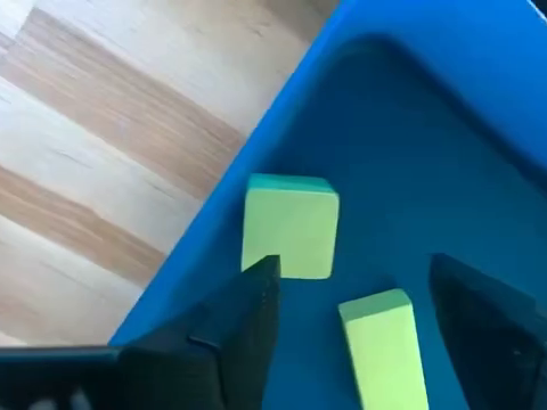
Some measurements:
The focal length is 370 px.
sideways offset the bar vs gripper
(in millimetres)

14 millimeters to the right

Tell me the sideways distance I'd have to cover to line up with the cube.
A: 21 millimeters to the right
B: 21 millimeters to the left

B

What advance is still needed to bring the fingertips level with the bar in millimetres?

26 millimeters

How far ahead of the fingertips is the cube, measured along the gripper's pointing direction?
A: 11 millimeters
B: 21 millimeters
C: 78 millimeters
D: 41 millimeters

A

